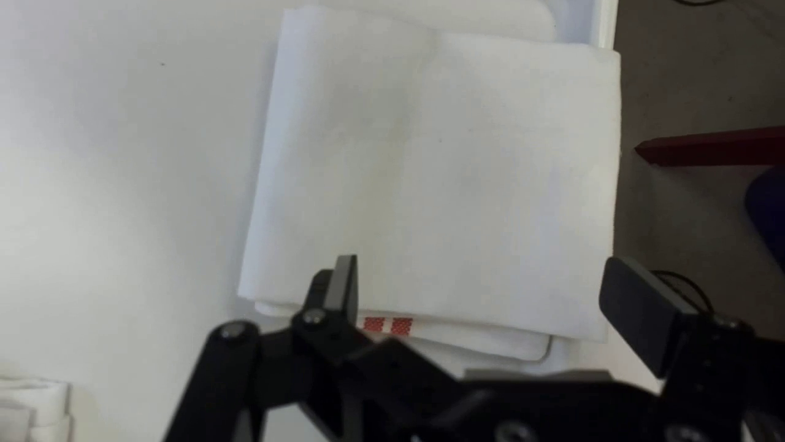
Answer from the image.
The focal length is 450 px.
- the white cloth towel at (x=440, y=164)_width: 17.6cm
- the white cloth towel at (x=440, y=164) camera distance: 22.5cm
